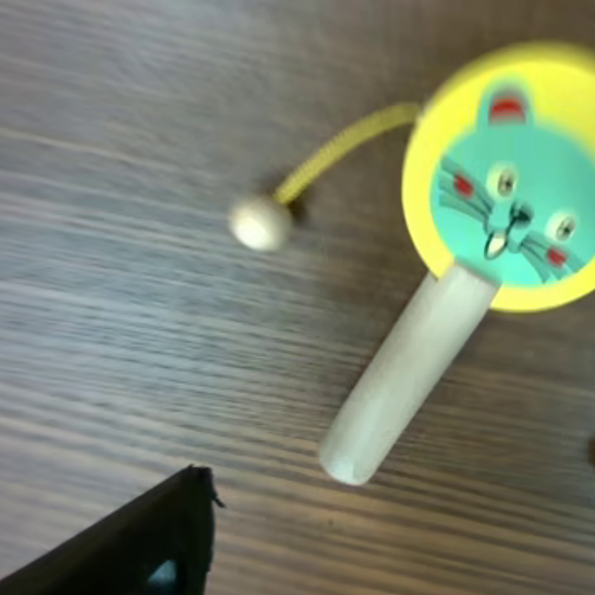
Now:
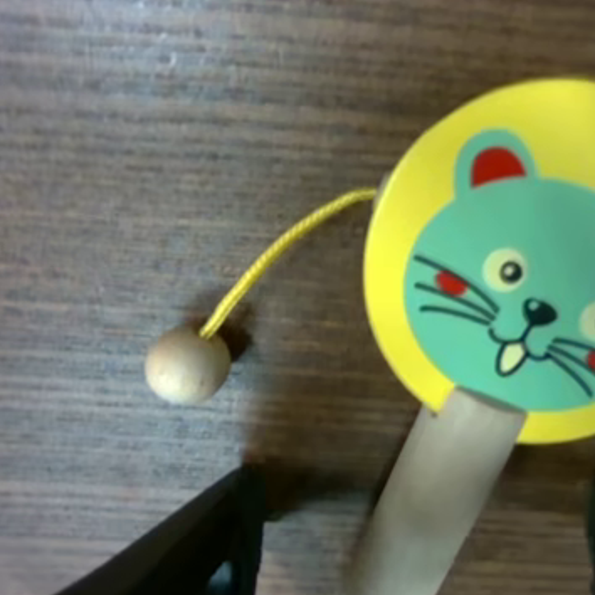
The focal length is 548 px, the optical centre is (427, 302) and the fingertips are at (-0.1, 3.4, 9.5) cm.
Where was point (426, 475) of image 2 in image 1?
[423, 321]
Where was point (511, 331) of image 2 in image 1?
[498, 227]
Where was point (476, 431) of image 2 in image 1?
[464, 293]
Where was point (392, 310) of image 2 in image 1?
[419, 200]
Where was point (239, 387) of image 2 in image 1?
[292, 247]
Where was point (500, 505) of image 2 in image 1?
[468, 362]
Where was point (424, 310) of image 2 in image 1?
[441, 204]
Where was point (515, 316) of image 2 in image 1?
[502, 217]
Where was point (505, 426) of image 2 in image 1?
[484, 292]
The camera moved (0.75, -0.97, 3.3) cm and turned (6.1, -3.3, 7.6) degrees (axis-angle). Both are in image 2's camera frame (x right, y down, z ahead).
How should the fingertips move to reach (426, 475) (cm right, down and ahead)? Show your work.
In image 1: (423, 321)
Lens distortion: small
Corrected for the turn = (423, 321) rotated by (-6.1, 3.3, -7.6) degrees = (461, 378)
Parallax in y = 378 - 475 = -97 px
Pixels from centre = 378 - 302 = 76 px
Depth = (focal length * move down - pixels from centre * move ahead) / parallax = (548 * (-0.97) - 76 * 3.3) / (-97) = (-531.56 - 250.8) / (-97) = -782.36 / (-97) = 8.1 cm
Right of the camera = (x - centre x) * depth / focal length = (426 - 427) * 8.1 / 548 = 0.0 cm
Down from the camera = (y - centre y) * depth / focal length = (475 - 302) * 8.1 / 548 = 2.6 cm
Offset = (right, down, depth) - fingertips = (0.0, 2.6, 8.1) - (-0.1, 3.4, 9.5) = (0.1, -0.8, -1.4) cm
Between the fingers? maybe
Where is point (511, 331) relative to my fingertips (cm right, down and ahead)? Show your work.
In image 1: (498, 227)
Lens distortion: small
Corrected for the turn = (498, 227) rotated by (-6.1, 3.3, -7.6) degrees = (523, 274)
Parallax in y = 274 - 331 = -57 px
Pixels from centre = 274 - 302 = -28 px
Depth = (focal length * move down - pixels from centre * move ahead) / parallax = (548 * (-0.97) - (-28) * 3.3) / (-57) = (-531.56 - (-92.4)) / (-57) = -439.16 / (-57) = 7.7 cm
Right of the camera = (x - centre x) * depth / focal length = (511 - 427) * 7.7 / 548 = 1.2 cm
Down from the camera = (y - centre y) * depth / focal length = (331 - 302) * 7.7 / 548 = 0.4 cm
Offset = (right, down, depth) - fingertips = (1.2, 0.4, 7.7) - (-0.1, 3.4, 9.5) = (1.3, -3.0, -1.8) cm
Between the fingers? no
